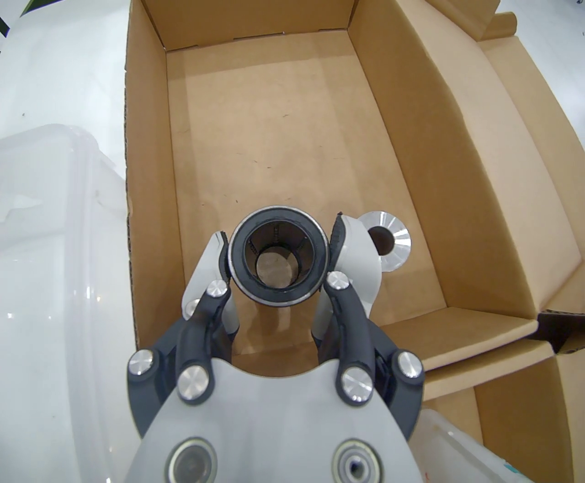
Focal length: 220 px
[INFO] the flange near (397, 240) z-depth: 13.2 centimetres
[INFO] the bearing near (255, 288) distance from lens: 10.3 centimetres
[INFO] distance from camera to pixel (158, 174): 16.2 centimetres
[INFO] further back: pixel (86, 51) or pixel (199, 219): Pixel (86, 51)
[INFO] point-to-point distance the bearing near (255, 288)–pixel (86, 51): 34.9 centimetres
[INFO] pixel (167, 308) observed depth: 13.6 centimetres
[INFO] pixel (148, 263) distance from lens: 12.7 centimetres
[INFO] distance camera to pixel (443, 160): 15.4 centimetres
